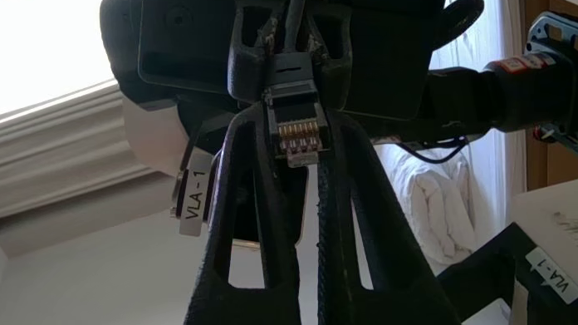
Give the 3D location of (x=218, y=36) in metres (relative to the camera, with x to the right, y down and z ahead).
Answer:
(-0.026, -0.047, 0.196)

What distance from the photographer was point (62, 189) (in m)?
3.284

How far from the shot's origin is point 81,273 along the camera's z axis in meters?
3.217

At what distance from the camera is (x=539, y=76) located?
0.643 meters

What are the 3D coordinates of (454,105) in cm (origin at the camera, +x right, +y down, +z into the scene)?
(19.3, -6.8, 63.9)

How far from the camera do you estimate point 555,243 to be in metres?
0.339

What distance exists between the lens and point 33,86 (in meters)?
3.039

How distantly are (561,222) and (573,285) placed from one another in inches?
2.10

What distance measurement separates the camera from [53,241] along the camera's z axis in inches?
136.30

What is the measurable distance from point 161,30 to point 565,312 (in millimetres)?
265

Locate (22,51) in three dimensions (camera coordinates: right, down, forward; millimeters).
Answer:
(-1540, -636, 2940)

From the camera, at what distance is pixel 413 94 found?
0.205m

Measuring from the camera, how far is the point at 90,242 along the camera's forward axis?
3431 mm

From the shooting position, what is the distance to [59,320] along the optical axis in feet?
9.534

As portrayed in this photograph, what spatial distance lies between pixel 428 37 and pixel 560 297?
7.78 inches
